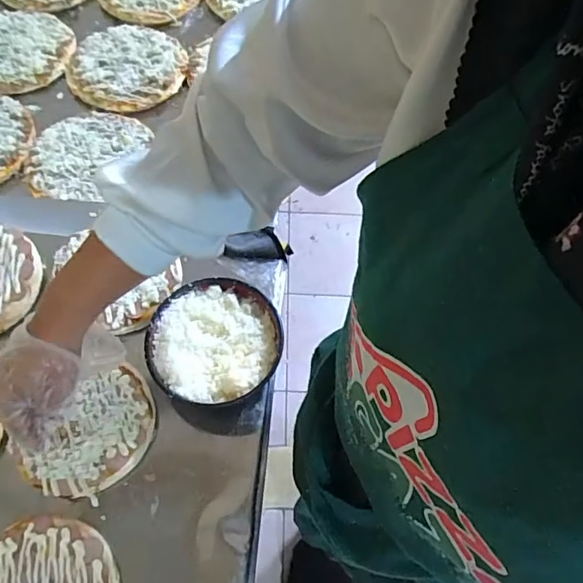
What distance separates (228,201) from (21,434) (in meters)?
0.28

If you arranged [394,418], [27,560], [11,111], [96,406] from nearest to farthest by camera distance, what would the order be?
[394,418], [27,560], [96,406], [11,111]

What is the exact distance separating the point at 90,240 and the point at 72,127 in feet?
1.66

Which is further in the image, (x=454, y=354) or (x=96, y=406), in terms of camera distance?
(x=96, y=406)

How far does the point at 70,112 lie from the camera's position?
0.89 meters

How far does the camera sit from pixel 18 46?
90.2 centimetres

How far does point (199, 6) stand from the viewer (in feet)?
3.33

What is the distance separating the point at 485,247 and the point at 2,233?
60.8 cm

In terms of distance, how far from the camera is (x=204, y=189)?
37.8 centimetres

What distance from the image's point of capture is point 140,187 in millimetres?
367

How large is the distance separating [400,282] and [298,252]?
1.36 meters

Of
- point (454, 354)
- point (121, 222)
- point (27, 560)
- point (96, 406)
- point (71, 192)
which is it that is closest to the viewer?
point (454, 354)

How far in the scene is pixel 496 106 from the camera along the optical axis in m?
0.20

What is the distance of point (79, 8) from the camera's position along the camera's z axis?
99.7 centimetres

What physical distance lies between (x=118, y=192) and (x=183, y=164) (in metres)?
0.05

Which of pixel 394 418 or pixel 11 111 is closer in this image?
pixel 394 418

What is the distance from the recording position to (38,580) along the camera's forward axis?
0.46 meters

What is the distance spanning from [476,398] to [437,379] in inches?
0.81

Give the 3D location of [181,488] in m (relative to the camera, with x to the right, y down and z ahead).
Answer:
(-0.116, 0.208, 0.518)

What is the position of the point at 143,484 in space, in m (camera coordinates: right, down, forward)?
(-0.157, 0.205, 0.521)

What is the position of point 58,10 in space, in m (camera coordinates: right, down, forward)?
(-0.454, -0.547, 0.983)

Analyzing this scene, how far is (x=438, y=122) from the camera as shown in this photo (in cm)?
23.1

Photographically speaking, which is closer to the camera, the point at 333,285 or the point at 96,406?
the point at 96,406
